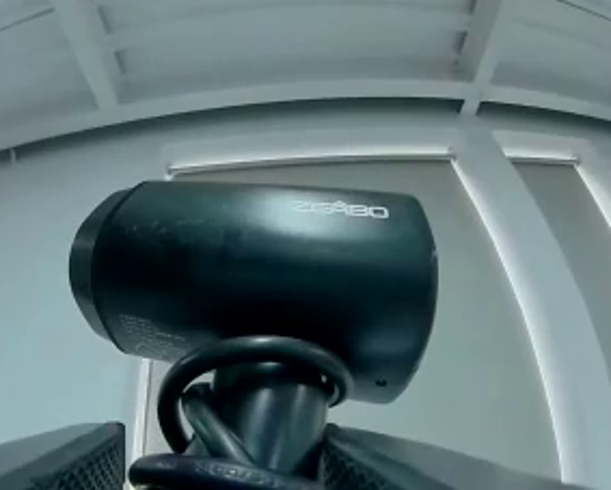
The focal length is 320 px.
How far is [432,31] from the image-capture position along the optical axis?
1690 millimetres

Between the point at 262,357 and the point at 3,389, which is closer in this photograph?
the point at 262,357

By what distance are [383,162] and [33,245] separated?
191.6cm

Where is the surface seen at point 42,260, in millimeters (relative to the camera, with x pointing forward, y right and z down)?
(1173, -1187, 58)

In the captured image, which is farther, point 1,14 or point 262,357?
point 1,14

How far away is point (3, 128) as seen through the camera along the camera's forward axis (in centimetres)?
133.7

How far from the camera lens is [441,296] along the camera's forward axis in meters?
1.443

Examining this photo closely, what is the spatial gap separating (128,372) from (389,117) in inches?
71.50

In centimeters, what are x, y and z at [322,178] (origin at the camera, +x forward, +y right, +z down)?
(176.7, 9.7, -35.7)

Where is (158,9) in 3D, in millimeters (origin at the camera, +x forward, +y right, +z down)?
(1289, -642, -1165)

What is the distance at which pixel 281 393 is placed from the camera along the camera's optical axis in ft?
0.333

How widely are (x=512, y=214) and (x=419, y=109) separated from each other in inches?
31.13

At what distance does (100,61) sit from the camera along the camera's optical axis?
123.3 centimetres

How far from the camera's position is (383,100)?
1.919 meters

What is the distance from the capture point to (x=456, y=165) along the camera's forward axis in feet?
6.370

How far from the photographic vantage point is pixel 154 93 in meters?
1.506

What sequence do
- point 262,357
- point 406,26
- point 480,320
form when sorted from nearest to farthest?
point 262,357
point 480,320
point 406,26

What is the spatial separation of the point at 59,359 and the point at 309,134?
1593 mm

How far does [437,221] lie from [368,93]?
29.65 inches

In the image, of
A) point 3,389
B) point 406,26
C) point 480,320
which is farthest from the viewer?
point 406,26

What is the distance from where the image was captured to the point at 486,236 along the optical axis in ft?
5.490

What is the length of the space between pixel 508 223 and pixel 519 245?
129 mm

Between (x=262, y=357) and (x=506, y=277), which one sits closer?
(x=262, y=357)
